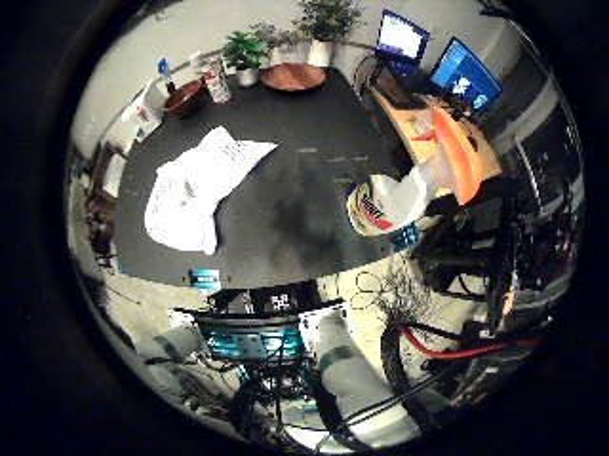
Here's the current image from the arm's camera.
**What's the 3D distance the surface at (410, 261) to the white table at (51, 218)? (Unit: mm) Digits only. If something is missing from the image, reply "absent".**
absent

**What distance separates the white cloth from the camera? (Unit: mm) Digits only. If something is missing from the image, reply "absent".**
256

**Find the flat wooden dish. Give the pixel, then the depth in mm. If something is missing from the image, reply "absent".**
(292, 76), 473 millimetres

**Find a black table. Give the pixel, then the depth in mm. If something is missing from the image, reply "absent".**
(305, 124), 424 millimetres

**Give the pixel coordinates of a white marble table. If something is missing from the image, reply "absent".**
absent

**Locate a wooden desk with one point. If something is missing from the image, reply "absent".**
(423, 149)

